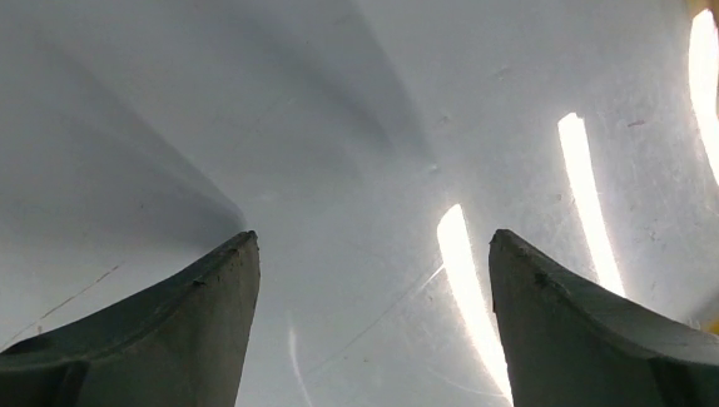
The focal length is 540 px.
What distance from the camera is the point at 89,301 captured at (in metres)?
0.148

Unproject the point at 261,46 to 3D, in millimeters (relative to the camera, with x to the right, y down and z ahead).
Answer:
(-24, -38, 130)

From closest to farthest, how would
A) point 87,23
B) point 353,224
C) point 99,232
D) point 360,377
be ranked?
point 87,23, point 99,232, point 353,224, point 360,377

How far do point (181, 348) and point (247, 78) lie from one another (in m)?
0.068

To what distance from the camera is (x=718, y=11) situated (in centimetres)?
16.2

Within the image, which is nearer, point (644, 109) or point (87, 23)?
point (87, 23)

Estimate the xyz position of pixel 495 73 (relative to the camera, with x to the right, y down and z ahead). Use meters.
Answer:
(0.040, -0.038, 0.154)

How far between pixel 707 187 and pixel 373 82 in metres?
0.151

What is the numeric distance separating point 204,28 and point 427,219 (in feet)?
0.288

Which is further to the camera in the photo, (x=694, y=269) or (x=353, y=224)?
(x=694, y=269)

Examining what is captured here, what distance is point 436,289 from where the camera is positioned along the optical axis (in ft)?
0.614

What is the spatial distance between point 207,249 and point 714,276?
0.727ft

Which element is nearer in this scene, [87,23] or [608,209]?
[87,23]

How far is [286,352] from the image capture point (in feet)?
0.586

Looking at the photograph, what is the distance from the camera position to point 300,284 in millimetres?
168

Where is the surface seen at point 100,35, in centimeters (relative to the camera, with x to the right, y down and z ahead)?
(-5.7, -3.7, 11.8)

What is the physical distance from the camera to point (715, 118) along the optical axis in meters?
0.191

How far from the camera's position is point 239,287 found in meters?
0.131

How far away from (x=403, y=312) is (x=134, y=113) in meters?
0.108

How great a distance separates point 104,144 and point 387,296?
9.8 cm

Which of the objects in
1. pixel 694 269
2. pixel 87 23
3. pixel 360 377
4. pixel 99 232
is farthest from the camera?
pixel 694 269

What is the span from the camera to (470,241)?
0.182m

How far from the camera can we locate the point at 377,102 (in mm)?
147
